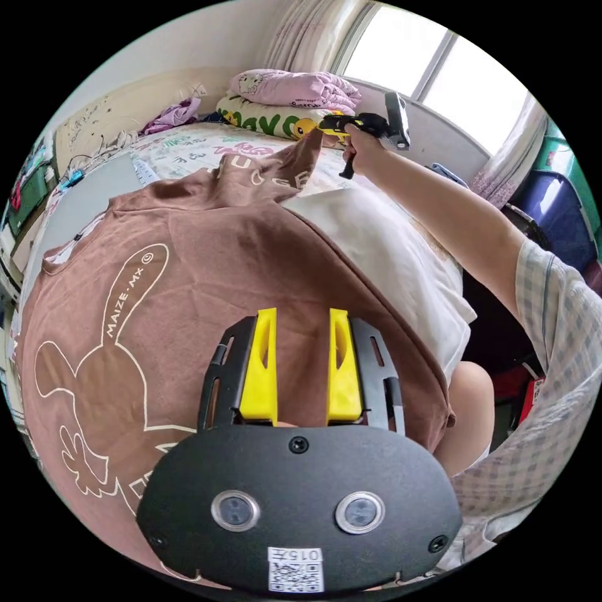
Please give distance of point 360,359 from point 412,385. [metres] 0.159
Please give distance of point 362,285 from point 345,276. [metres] 0.023
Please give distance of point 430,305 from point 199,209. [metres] 0.427
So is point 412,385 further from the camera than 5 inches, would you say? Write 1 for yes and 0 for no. 1
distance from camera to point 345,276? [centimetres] 20.0
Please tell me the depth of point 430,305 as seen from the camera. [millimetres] 237
